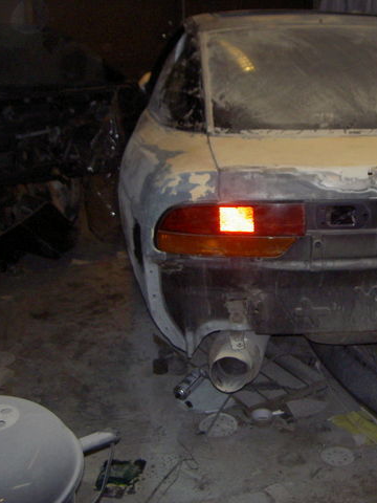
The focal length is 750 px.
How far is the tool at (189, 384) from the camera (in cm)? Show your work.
Opposite edges: (202, 369), (176, 398)
Real size across the line of sight ≈ 15.2 cm
Size in the image = √((202 − 176)² + (398 − 369)²) = 39 px
Depth = focal length × real size ÷ size in the image = 750 × 15.2 ÷ 39 = 292.3 cm
